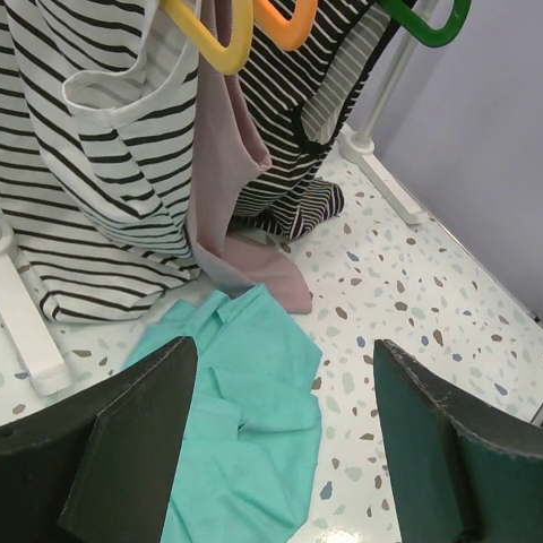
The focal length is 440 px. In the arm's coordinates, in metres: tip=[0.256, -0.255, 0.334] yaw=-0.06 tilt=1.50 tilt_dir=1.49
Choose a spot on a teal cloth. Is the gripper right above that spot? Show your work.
Teal cloth: at (251, 440)
Going straight down, the gripper lands at: (182, 505)
Error right in the image ≈ 0.056 m
Error up in the image ≈ 0.061 m
Image right, in the arm's axes = (cos(yaw), sin(yaw)) = (cos(-0.06), sin(-0.06)) = (0.998, -0.060)
Image up, in the arm's axes = (-sin(yaw), cos(yaw)) = (0.060, 0.998)
Move = error right · image right + error up · image up = 0.056 · (0.998, -0.060) + 0.061 · (0.060, 0.998) = (0.060, 0.058) m
Target = tip + move = (0.256, -0.255) + (0.060, 0.058) = (0.316, -0.197) m
Distance to move = √(0.060² + 0.058²) = 0.083 m
Lined up (within 0.02 m)? 0.083 ≥ 0.02, so no
